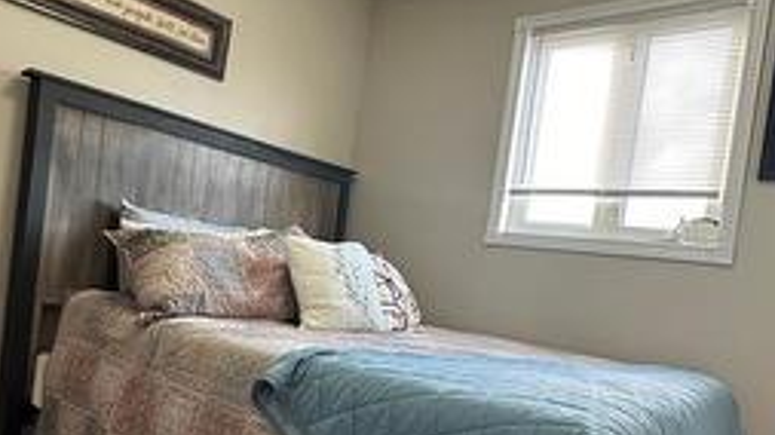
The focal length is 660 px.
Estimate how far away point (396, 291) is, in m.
2.619
